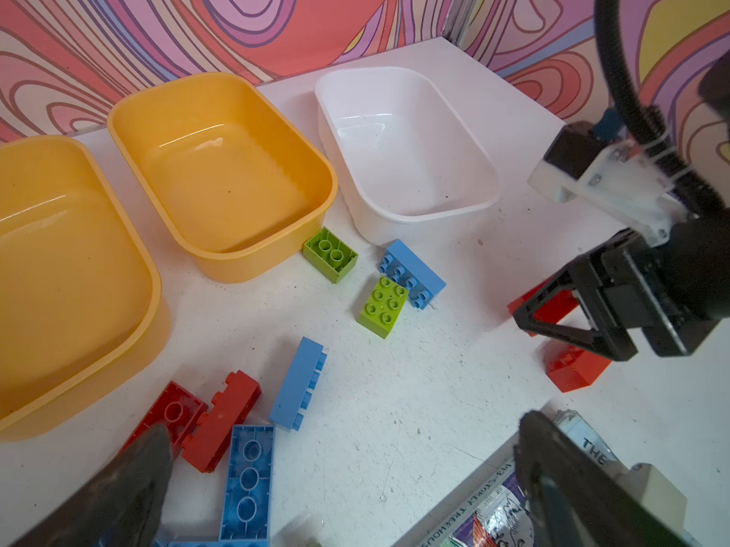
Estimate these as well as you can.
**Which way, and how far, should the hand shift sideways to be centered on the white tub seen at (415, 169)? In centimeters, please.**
13.4cm right

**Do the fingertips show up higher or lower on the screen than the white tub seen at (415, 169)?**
lower

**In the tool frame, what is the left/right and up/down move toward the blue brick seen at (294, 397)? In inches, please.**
0.7in left and 3.9in down

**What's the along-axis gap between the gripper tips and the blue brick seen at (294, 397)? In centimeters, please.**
10.6cm

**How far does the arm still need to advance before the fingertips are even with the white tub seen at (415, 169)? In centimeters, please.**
36.3cm

